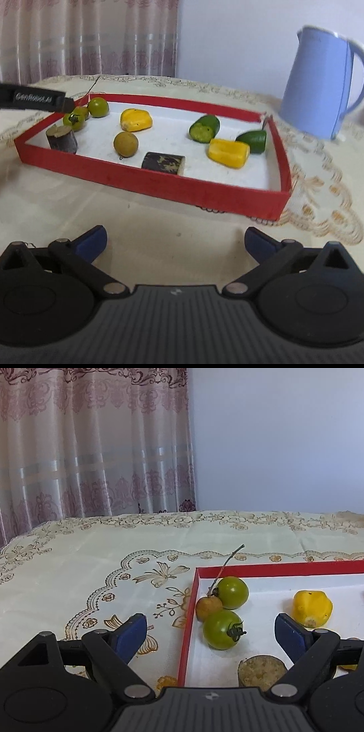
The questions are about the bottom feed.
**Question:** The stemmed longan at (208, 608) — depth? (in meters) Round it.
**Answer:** About 0.23 m from the camera.

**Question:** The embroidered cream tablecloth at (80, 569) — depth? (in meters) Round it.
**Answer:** About 0.39 m from the camera.

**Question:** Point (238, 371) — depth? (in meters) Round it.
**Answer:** About 0.97 m from the camera.

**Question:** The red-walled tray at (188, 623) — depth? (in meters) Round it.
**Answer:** About 0.21 m from the camera.

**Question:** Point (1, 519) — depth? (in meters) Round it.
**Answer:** About 0.64 m from the camera.

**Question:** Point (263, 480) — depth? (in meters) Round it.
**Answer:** About 1.14 m from the camera.

